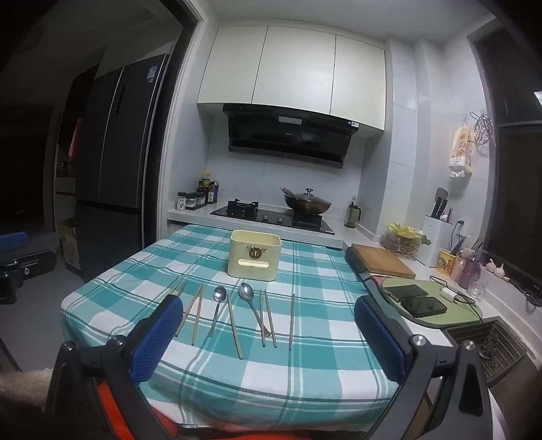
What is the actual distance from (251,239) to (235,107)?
0.944m

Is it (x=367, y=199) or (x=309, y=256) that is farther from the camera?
(x=367, y=199)

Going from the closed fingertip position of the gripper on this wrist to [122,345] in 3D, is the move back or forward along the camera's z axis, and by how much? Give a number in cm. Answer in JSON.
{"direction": "back", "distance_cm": 6.8}

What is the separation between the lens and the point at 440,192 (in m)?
0.862

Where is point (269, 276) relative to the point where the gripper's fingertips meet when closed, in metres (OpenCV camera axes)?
(0.006, 0.101, 0.541)

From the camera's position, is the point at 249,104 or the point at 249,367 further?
the point at 249,104

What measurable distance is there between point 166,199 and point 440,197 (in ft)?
5.023

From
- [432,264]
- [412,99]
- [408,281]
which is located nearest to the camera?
[408,281]

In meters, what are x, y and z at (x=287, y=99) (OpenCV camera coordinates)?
(0.122, -0.854, 1.110)

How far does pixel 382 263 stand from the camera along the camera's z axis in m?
0.741

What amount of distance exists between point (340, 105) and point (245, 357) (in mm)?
1388

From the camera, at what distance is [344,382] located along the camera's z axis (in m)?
0.299

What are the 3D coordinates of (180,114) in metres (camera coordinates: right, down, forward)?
(-0.518, -0.715, 1.014)

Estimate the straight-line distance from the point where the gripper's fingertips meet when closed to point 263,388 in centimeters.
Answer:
27.1

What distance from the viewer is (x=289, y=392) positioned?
277 millimetres

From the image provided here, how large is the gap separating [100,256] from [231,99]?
1520 millimetres

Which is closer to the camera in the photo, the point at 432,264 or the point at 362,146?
the point at 432,264

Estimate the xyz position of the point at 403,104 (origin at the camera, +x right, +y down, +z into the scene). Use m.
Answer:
(0.867, -0.832, 0.919)

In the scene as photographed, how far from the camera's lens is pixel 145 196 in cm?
106.6

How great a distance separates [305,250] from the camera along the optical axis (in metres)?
1.008

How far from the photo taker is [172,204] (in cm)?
119.1

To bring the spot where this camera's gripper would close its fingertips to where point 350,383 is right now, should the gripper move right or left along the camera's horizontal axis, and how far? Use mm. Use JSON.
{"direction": "right", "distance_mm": 154}

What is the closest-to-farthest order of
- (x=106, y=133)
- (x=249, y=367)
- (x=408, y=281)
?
(x=249, y=367)
(x=408, y=281)
(x=106, y=133)

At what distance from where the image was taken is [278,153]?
5.029 ft

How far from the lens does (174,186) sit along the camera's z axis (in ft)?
3.870

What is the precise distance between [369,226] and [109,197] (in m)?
1.788

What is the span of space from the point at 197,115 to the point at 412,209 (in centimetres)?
154.4
